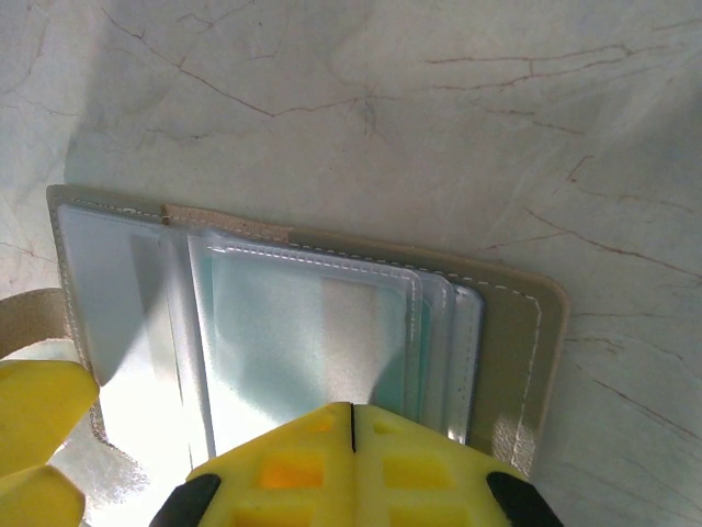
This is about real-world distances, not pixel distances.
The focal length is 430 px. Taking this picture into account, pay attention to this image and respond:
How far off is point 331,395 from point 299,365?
11 millimetres

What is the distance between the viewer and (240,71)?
0.096 metres

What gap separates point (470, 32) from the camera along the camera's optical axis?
7.2cm

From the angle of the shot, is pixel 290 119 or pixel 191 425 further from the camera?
pixel 191 425

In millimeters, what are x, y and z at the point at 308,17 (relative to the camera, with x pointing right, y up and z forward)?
(-7, 49, 85)

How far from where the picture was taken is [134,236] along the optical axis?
124 millimetres

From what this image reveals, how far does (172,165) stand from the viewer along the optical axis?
116mm

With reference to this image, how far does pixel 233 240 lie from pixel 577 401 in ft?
0.269

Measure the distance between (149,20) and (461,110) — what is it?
3.22 inches

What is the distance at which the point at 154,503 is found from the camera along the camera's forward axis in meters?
0.181

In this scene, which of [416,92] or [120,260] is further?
[120,260]

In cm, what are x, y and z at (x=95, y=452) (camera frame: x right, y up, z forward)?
(-11.4, -8.6, 19.5)

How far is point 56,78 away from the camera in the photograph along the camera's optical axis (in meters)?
0.130

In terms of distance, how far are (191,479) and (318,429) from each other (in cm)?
2.4

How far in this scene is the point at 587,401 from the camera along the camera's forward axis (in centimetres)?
8.0

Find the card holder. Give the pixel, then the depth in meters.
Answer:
(296, 318), 0.102 meters

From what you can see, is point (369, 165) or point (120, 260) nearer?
point (369, 165)

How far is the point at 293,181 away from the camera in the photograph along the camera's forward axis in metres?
0.098
